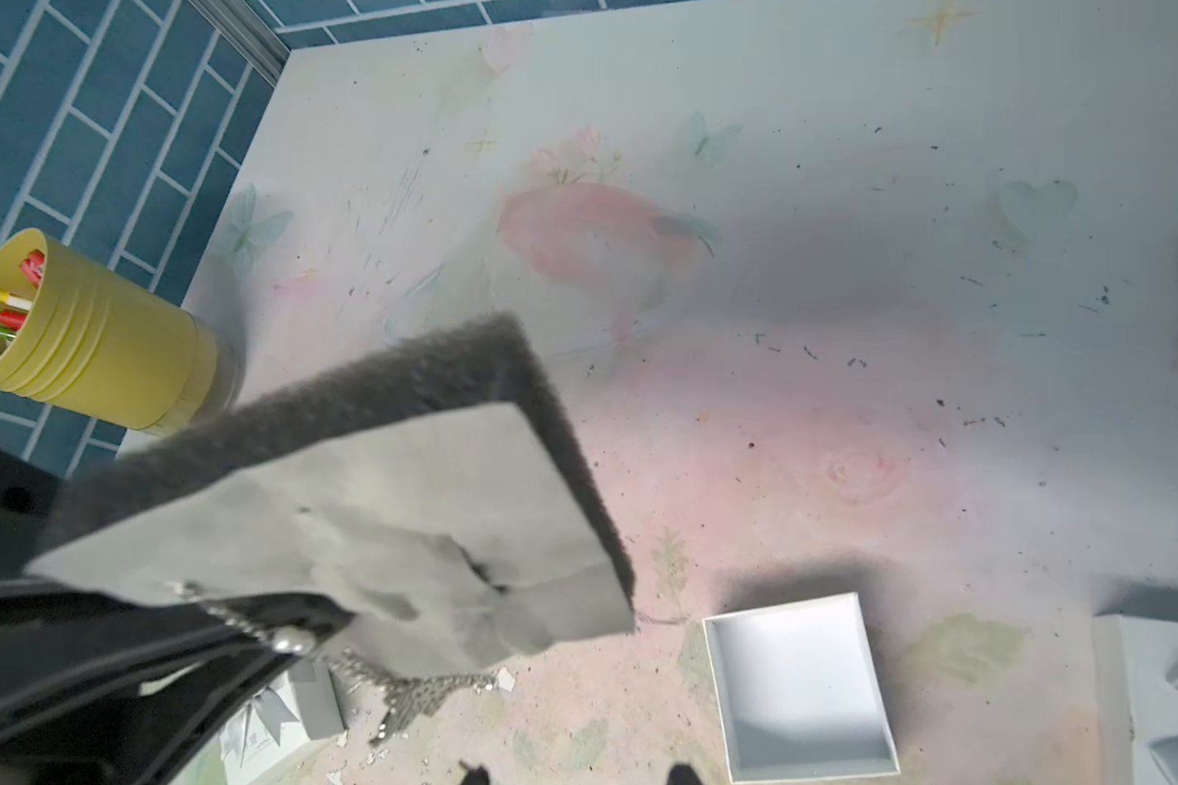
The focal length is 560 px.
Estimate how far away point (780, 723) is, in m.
0.283
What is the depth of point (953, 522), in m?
0.278
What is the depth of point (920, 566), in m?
0.278
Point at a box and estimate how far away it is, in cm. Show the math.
Position in the image: (803, 718)
Edges: (719, 710), (877, 682)
Size in pixels = √((877 - 719)² + (710 - 682)²) = 160 px
Physical size ≈ 7.7 cm
Depth = focal length × physical size / size in pixels = 560 × 7.7 / 160 = 26.9 cm
